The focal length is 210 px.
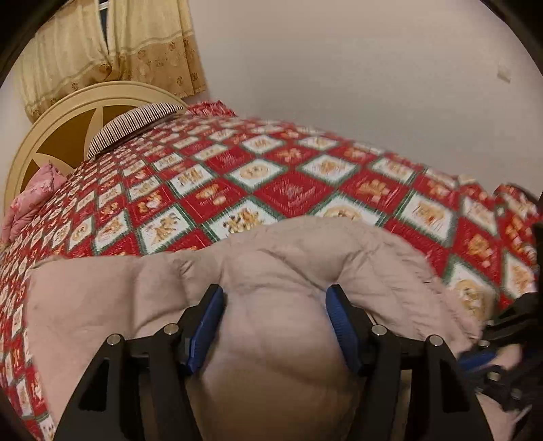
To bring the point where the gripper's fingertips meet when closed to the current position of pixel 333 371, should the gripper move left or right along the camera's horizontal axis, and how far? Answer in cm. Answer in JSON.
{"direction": "right", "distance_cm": 2.8}

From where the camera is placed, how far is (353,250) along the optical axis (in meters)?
0.143

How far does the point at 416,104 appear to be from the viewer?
802 mm

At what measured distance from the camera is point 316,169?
1.151 ft

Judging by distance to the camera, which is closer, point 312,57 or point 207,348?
point 207,348

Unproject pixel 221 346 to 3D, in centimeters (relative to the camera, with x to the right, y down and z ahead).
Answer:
(-2.5, 5.6, 8.8)

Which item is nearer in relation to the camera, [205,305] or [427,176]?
[205,305]

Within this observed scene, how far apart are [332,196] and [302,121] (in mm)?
1468

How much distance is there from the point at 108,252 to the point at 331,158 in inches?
17.26

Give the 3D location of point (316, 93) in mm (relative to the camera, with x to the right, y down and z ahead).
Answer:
(307, -999, 1233)

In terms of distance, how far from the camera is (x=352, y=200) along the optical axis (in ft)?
0.915

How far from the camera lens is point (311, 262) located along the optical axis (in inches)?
5.57

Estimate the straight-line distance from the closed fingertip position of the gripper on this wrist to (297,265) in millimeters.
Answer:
24

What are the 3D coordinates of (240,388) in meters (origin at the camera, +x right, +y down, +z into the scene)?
(-0.014, 0.068, 0.072)

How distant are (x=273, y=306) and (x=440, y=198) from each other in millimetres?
337

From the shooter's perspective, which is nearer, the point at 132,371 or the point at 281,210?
the point at 132,371

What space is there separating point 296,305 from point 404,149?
1364 millimetres

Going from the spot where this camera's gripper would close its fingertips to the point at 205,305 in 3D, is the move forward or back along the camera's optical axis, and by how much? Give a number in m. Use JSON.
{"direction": "back", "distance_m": 0.034}

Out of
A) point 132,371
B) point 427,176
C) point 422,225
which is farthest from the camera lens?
point 427,176

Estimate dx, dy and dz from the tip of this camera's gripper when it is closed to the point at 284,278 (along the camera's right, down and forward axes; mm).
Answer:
(7, -5, -1)

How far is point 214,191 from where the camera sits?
1.111 feet

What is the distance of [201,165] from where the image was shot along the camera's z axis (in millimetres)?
423

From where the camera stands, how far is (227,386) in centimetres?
7.1

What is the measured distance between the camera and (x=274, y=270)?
135 millimetres

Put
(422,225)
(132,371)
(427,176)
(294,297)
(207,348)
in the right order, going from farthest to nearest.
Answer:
1. (427,176)
2. (422,225)
3. (294,297)
4. (207,348)
5. (132,371)

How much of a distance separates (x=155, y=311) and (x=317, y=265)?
112 mm

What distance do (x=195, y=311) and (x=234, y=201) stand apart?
23.5cm
